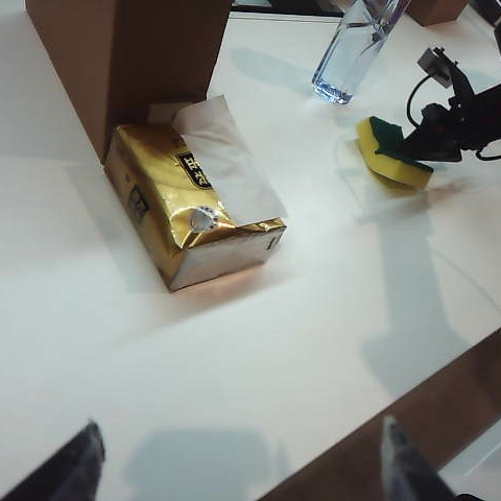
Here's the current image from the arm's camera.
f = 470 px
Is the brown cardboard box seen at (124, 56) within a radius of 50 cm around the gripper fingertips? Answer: yes
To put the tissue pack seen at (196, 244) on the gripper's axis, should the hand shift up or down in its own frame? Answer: To aim directly at the tissue pack seen at (196, 244), the end effector must shift, in its own frame, down.
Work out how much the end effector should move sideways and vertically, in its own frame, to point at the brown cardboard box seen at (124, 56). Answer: It's 11.5 cm to the left and 3.5 cm up in the gripper's frame.
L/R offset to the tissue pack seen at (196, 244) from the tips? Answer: Close to 6.1 cm to the left.
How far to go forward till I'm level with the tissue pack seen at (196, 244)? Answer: 24.5 cm in the pointing direction.
